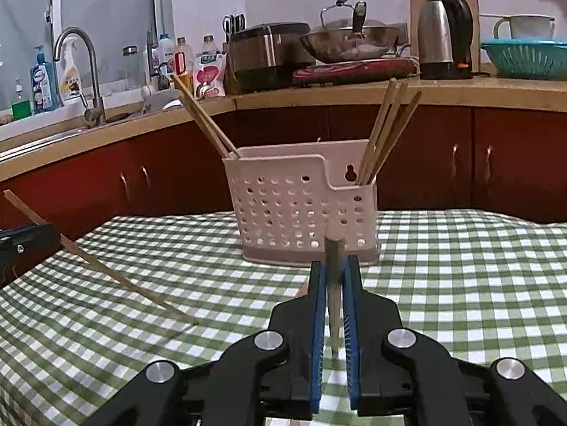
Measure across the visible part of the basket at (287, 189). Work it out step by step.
Physical size ≈ 15.5 cm
Edge pixels: (298, 144), (305, 265)
Size in pixels = √((305 - 298)² + (265 - 144)²) = 121 px
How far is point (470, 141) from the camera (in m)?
0.662
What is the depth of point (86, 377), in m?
0.245
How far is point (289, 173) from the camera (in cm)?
39.8
